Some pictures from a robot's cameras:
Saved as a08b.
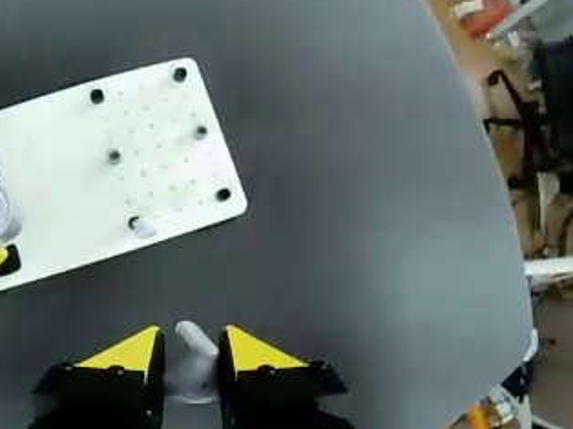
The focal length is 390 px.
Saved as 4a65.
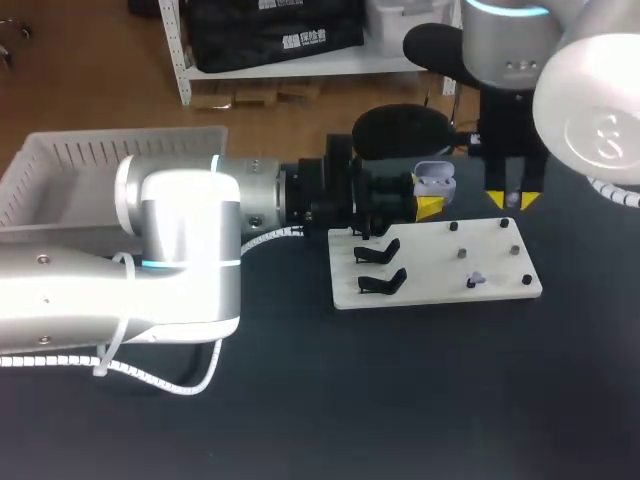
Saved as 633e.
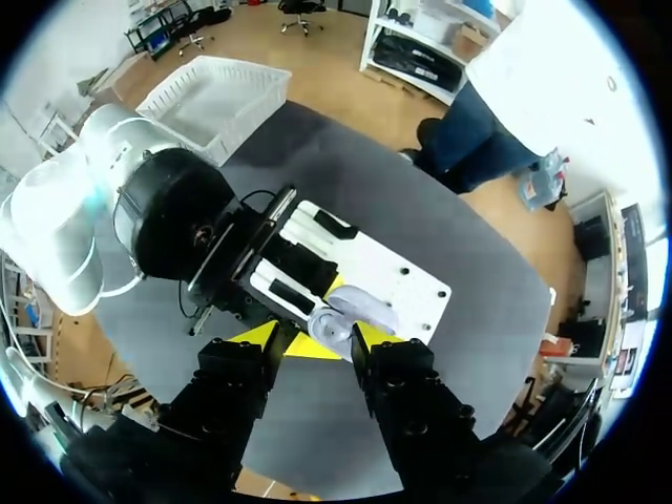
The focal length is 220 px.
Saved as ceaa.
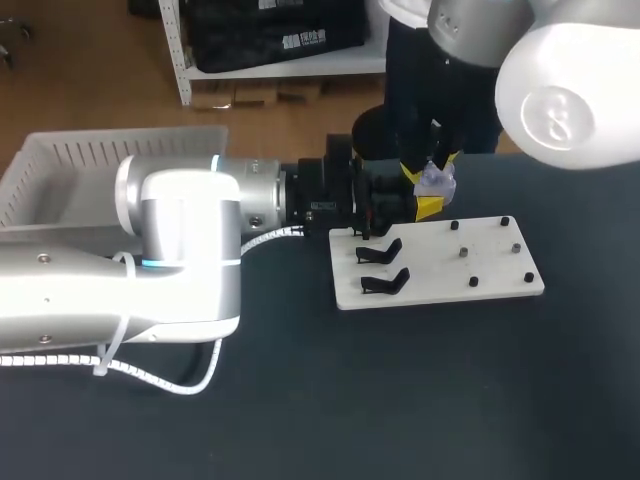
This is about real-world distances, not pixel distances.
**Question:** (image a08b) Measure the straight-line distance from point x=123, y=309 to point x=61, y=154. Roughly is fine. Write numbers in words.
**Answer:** fifteen centimetres

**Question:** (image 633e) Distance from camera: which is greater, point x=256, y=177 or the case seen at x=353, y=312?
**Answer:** point x=256, y=177

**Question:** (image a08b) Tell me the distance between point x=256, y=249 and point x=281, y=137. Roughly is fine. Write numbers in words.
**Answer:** eleven centimetres

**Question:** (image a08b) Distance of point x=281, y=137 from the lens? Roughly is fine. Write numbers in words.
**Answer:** thirty-seven centimetres

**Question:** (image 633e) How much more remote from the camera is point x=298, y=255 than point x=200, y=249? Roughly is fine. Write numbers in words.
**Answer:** four centimetres

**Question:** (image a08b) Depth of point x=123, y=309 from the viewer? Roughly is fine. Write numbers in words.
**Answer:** thirty centimetres

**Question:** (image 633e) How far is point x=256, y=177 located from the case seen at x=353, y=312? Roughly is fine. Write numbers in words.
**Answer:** thirty-two centimetres

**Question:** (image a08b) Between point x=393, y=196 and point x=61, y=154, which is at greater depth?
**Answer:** point x=393, y=196

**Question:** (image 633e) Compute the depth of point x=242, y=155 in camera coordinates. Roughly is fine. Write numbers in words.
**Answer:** thirty-eight centimetres

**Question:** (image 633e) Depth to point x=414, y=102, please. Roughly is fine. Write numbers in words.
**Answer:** one hundred forty-five centimetres

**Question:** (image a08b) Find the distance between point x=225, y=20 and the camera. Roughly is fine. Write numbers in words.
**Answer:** thirty-seven centimetres

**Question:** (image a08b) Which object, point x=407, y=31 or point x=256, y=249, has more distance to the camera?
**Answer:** point x=407, y=31

